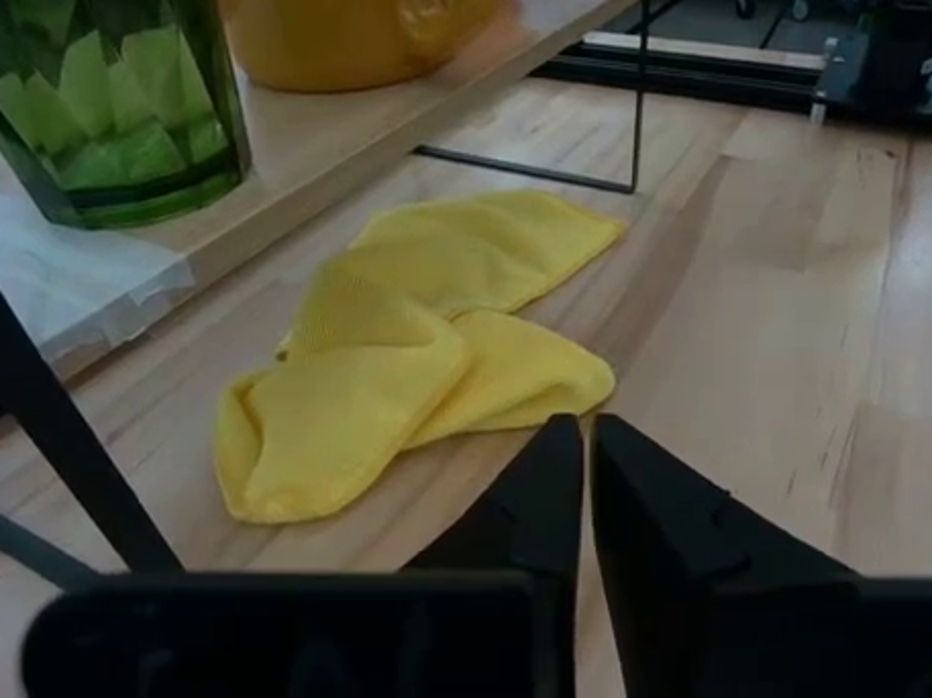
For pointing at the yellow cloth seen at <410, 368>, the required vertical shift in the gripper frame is down.
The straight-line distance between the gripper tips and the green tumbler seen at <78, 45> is 16.0 cm.
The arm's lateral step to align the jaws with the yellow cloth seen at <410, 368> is 6.5 cm to the left.
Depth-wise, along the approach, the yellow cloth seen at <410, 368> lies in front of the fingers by 17.0 cm.
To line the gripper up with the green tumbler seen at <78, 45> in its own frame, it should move 12.2 cm to the left and 6.8 cm up.
